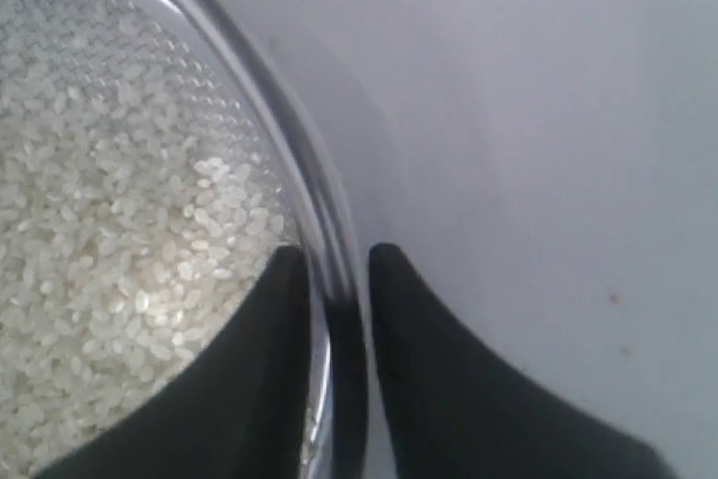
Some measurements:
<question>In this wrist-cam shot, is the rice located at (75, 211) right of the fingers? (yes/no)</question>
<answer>No</answer>
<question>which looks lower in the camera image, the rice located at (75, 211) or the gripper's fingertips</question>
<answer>The gripper's fingertips.</answer>
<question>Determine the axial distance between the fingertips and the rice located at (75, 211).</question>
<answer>Approximately 28 mm.</answer>
